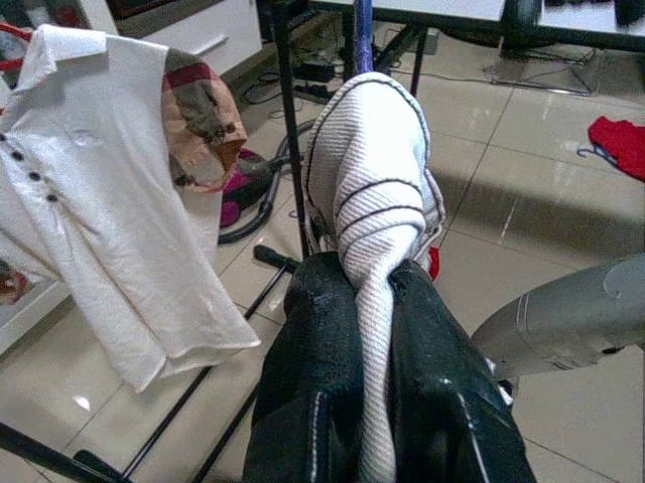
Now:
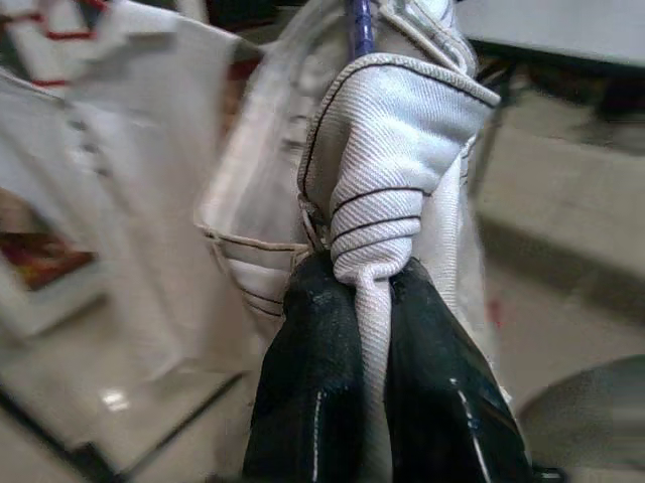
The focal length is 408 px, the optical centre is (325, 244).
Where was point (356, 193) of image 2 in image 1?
moved
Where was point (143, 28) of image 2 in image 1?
[72, 52]
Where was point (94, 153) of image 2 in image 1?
[39, 180]
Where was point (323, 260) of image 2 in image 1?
on the gripper
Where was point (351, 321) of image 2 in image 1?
on the gripper
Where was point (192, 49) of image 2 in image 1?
[126, 66]
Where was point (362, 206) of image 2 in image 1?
moved
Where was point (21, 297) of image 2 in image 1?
out of view
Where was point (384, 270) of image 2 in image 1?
moved
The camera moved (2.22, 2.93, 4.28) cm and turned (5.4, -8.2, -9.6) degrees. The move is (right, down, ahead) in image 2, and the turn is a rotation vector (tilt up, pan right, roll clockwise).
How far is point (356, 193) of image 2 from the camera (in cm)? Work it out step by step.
In image 1: it moved, so can't triangulate
Estimated depth ~ 7.5 cm
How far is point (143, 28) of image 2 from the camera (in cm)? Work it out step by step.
In image 1: (72, 52)
Lens distortion: small
With the camera's turn undone = (72, 52) rotated by (-5.4, 8.2, 9.6) degrees = (182, 78)
Shift in y = 78 - 28 = 50 px
Pixels from centre = 78 - 244 = -166 px
Depth = (focal length * move down - pixels from centre * move ahead) / shift = (408 * 2.93 - (-166) * 4.28) / 50 = (1195.44 - (-710.48)) / 50 = 1905.92 / 50 = 38.1 cm
